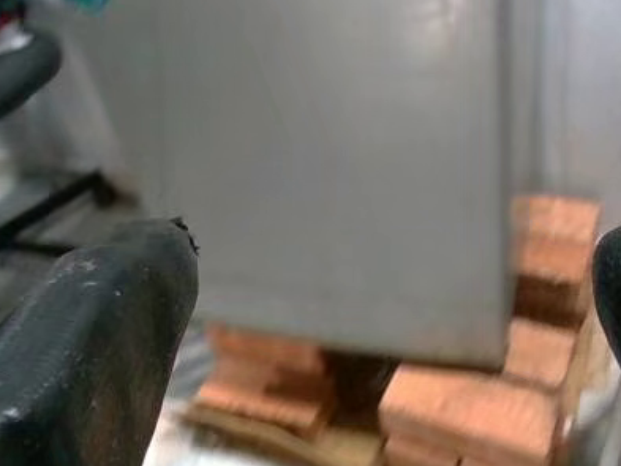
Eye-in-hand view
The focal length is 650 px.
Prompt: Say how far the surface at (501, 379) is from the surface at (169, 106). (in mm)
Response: 507mm

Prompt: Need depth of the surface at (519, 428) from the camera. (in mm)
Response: 736mm

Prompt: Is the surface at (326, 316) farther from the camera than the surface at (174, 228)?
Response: yes

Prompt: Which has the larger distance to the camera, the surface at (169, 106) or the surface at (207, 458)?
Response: the surface at (207, 458)

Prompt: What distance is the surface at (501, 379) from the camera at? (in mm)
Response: 788mm

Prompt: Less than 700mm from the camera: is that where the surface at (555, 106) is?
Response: no

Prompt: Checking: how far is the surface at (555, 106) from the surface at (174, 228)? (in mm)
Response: 985mm

